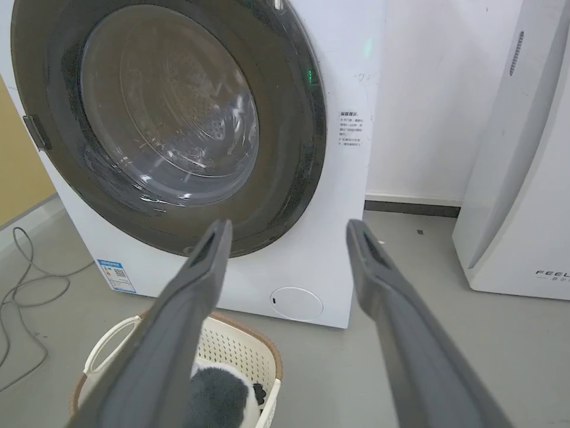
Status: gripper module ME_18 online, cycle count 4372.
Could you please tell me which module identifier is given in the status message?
ME_18

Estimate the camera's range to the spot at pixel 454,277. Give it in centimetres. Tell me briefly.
Maybe 77.6 centimeters.

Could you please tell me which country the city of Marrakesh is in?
Marrakesh is in Morocco.

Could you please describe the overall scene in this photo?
A white front-loading machine with a large round, dark-rimmed door stands on a grey floor, with part of another white unit to the right. In front of it is a light-coloured basket holding something dark and fluffy-looking. Two blurry grey gripper fingers reach in from the bottom of the view.

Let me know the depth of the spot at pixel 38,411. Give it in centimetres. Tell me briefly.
Looks like 54.8 centimeters.

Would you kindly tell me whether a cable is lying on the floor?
Yes, on the left side.

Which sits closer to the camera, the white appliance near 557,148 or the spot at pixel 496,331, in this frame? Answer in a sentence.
It's the white appliance near 557,148.

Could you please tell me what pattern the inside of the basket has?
The inside of the basket is dotted with rows of small holes.

